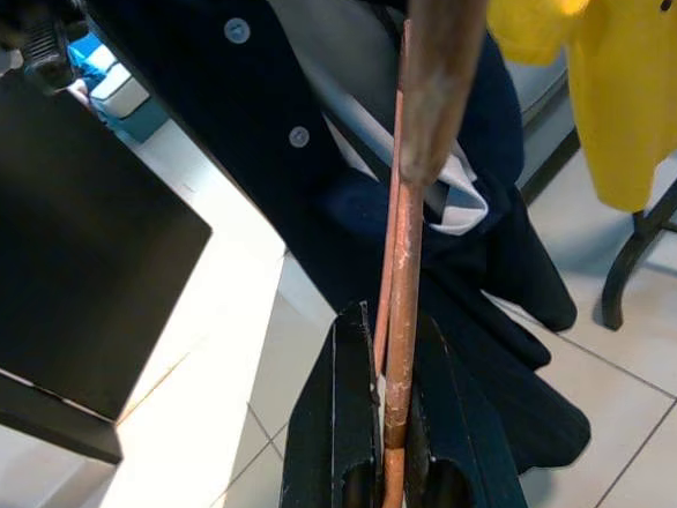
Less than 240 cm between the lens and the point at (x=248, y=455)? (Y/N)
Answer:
Y
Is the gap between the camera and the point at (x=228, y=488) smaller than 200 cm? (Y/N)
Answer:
Y
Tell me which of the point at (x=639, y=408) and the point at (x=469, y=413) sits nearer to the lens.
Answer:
the point at (x=469, y=413)
